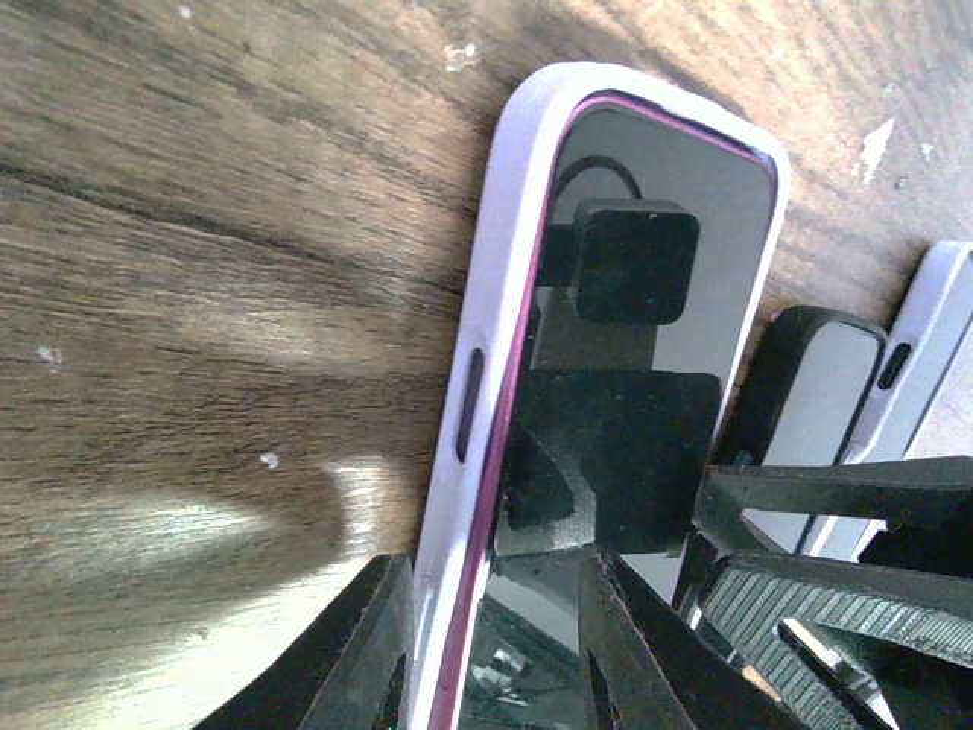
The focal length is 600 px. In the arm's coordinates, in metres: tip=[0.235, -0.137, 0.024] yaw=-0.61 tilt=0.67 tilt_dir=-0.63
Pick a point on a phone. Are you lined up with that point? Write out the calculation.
Phone: at (630, 219)
Where the gripper would land, going straight down: (467, 560)
Offset right in the picture ~ 0.037 m
Offset up in the picture ~ 0.052 m
Picture right, in the arm's axes = (cos(yaw), sin(yaw)) = (cos(-0.61), sin(-0.61)) = (0.820, -0.573)
Picture up, in the arm's axes = (-sin(yaw), cos(yaw)) = (0.573, 0.820)
Move = offset right * picture right + offset up * picture up = 0.037 * (0.820, -0.573) + 0.052 * (0.573, 0.820) = (0.060, 0.021) m
New position = tip + move = (0.235, -0.137) + (0.060, 0.021) = (0.295, -0.116) m
Distance to move = sqrt(0.060**2 + 0.021**2) = 0.064 m
Lined up (within 0.02 m)? 0.064 >= 0.02, so no
